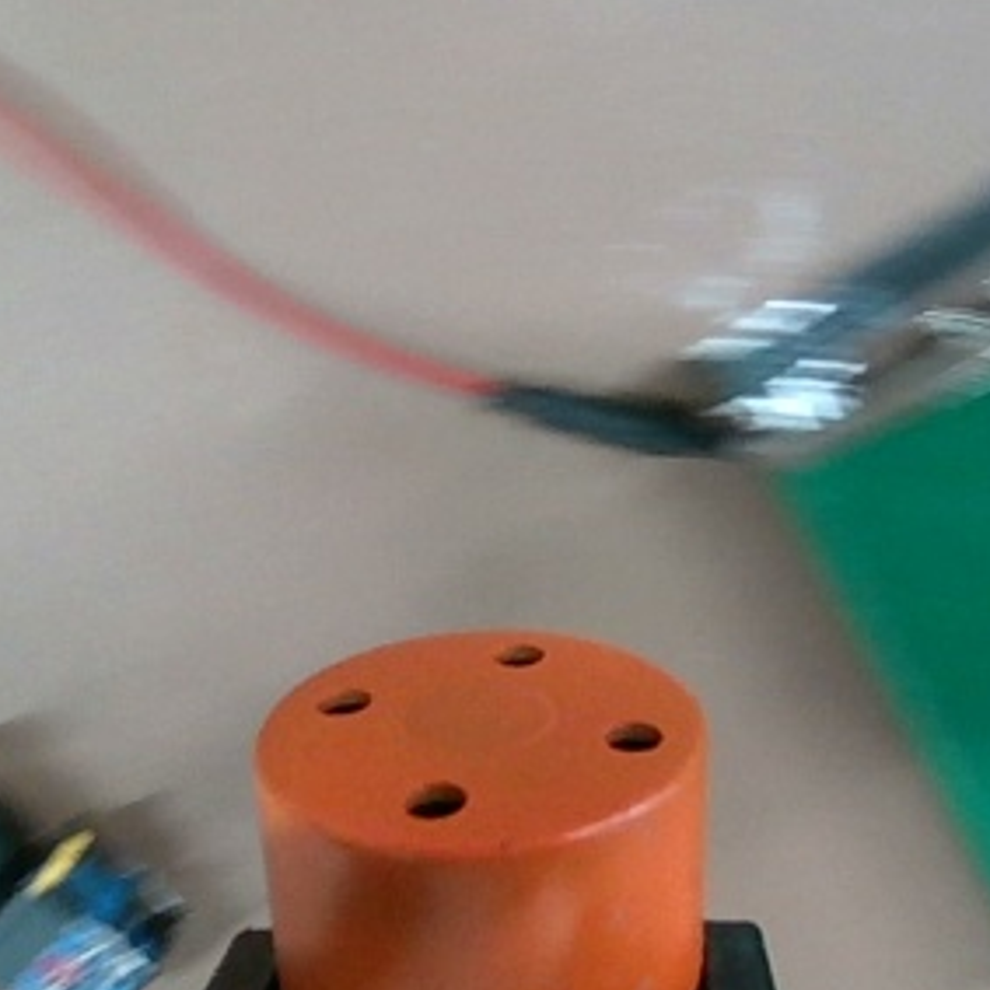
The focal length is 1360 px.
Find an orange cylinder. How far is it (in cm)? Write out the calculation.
Location: (484, 802)
Edges: (281, 972), (701, 972)
Span in pixels = 701 − 281 = 420 px
True span ≈ 4.1 cm
Distance from the camera = focal length × true span / span in pixels = 1360 × 4.1 / 420 = 13.3 cm
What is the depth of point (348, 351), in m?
0.322
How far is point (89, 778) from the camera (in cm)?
35.8
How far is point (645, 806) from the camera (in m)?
0.121
